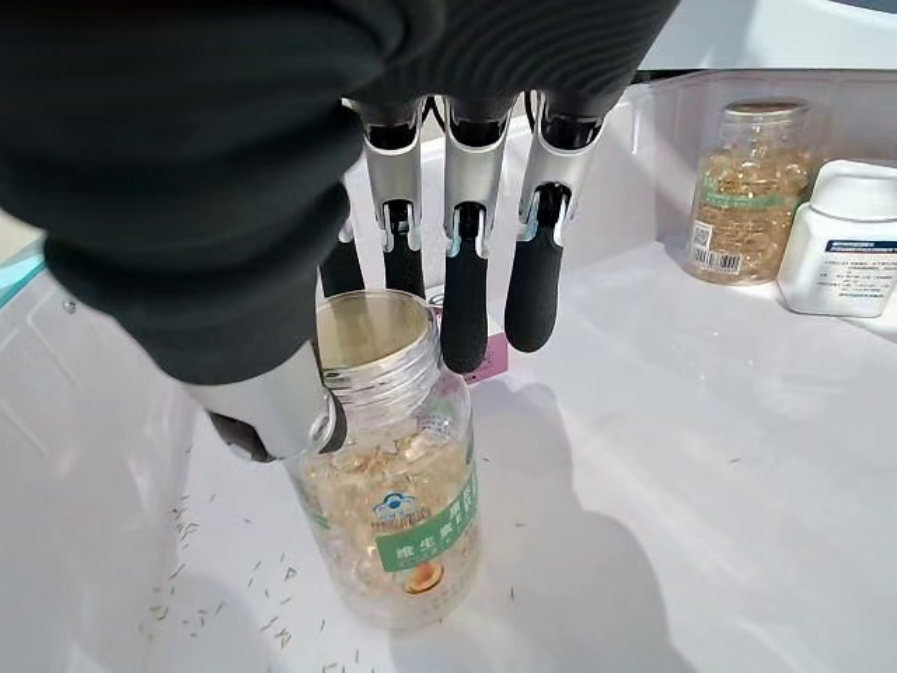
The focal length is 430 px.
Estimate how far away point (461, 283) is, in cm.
11.8
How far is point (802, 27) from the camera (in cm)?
17.7
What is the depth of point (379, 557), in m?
0.124
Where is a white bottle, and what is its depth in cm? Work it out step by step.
Position in the image: (838, 265)
Edges: (837, 160), (837, 314)
Span in pixels = 314 − 160 = 154 px
True span ≈ 7.0 cm
Depth = focal length × true span / span in pixels = 430 × 7.0 / 154 = 19.5 cm
